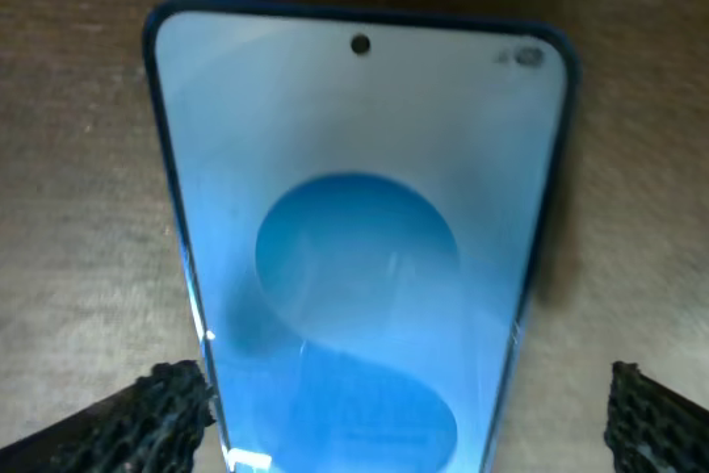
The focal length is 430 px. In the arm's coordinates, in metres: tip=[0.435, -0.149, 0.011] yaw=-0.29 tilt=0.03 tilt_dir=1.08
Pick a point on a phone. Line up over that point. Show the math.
Phone: pixel (364, 125)
Going straight down, the gripper lands at: (411, 351)
Error right in the image ≈ -0.009 m
Error up in the image ≈ 0.056 m
Image right, in the arm's axes = (cos(yaw), sin(yaw)) = (cos(-0.29), sin(-0.29)) = (0.958, -0.286)
Image up, in the arm's axes = (-sin(yaw), cos(yaw)) = (0.286, 0.958)
Move = error right × image right + error up × image up = -0.009 × (0.958, -0.286) + 0.056 × (0.286, 0.958) = (0.007, 0.056) m
New position = tip + move = (0.435, -0.149) + (0.007, 0.056) = (0.442, -0.093) m
Length of the move = √(0.007² + 0.056²) = 0.056 m
Lined up before moving (within 0.02 m)? 0.056 ≥ 0.02, so no
